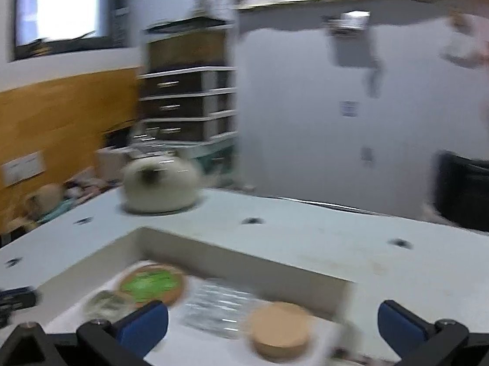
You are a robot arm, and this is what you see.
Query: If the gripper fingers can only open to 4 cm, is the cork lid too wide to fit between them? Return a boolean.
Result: true
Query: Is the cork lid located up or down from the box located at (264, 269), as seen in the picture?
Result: down
